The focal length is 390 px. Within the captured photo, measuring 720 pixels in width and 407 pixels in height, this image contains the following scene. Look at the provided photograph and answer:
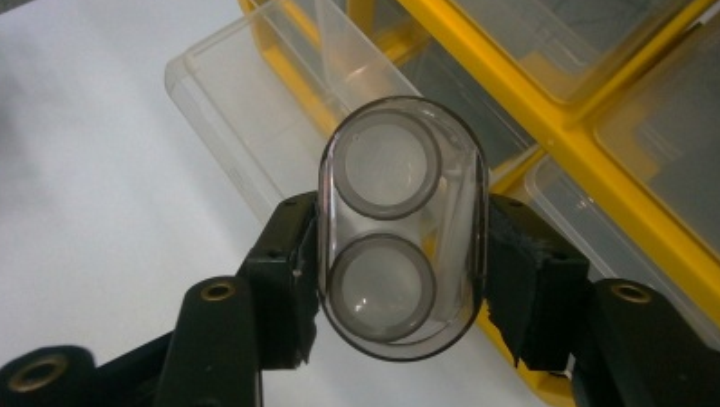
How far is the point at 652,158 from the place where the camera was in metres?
0.13

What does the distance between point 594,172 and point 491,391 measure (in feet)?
0.76

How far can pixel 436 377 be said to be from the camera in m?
0.30

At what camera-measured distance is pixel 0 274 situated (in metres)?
0.32

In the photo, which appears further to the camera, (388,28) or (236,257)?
(236,257)

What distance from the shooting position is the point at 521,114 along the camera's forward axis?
0.14 meters

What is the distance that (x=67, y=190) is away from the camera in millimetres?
346

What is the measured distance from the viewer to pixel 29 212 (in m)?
0.34

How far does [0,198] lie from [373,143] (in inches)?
16.28

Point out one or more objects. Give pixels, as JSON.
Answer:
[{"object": "open clear drawer", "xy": [268, 123]}, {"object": "small clear case", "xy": [402, 228]}]

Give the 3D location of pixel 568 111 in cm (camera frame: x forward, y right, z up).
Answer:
(13.4, 7.1, 3.2)

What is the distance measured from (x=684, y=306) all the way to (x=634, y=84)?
0.09 meters

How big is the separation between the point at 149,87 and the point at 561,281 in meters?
0.41

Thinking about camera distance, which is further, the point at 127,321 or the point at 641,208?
the point at 127,321

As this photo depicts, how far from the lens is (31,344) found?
0.30 meters

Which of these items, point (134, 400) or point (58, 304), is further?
point (58, 304)

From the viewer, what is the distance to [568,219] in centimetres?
15.5

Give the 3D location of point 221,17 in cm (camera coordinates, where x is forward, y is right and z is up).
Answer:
(41.0, -14.5, 19.6)
